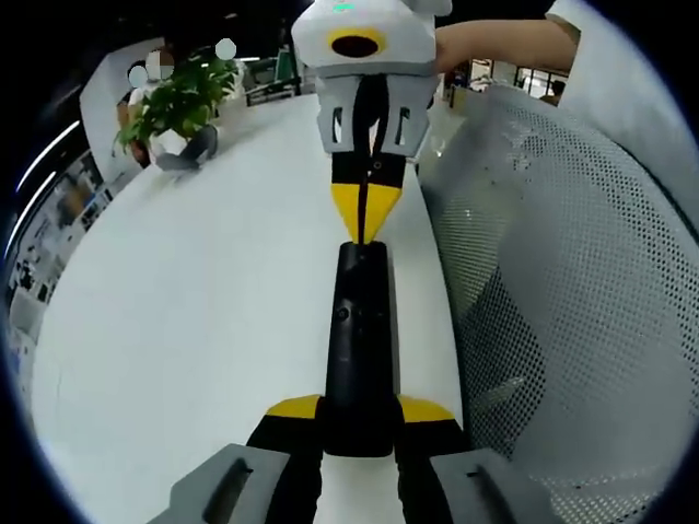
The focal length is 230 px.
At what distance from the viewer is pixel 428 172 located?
10.44 inches

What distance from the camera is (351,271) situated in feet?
0.46

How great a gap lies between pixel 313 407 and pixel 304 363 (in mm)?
54

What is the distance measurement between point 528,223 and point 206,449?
0.904 ft

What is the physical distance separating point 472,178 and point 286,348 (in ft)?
0.71

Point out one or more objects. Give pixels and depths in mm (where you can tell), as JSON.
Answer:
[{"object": "black remote", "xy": [359, 328], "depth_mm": 119}, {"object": "potted plant", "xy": [175, 99]}]

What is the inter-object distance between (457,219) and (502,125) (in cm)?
10.9

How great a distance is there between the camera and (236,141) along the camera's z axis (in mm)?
512

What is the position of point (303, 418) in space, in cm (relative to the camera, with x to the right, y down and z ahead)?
(-1.9, 6.2, 7.6)

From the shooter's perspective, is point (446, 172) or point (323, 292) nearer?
point (323, 292)

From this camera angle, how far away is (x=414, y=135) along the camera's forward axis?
0.411 feet

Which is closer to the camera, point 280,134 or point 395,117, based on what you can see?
point 395,117

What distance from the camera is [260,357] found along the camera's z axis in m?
0.14

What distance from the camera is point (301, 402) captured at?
0.287ft

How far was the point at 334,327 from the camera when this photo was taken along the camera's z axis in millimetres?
124

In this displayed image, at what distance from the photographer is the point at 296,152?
1.215ft

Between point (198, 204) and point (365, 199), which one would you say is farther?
point (198, 204)

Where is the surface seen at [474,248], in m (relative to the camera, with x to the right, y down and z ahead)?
(0.103, -0.013, 0.173)
